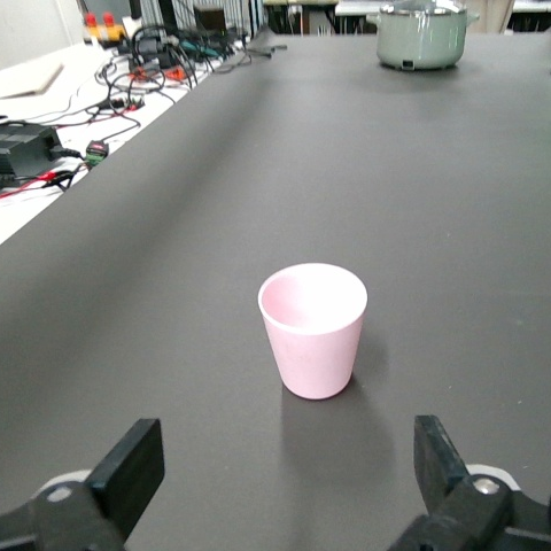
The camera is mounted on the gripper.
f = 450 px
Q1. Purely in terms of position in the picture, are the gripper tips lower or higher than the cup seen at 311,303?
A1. lower

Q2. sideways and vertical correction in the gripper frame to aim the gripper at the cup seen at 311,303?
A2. right: 0.4 cm, then up: 2.8 cm

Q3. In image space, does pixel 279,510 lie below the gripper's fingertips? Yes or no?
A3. yes

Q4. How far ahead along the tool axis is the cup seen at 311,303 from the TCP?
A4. 18.4 cm

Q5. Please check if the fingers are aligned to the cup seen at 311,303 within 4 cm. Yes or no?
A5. yes

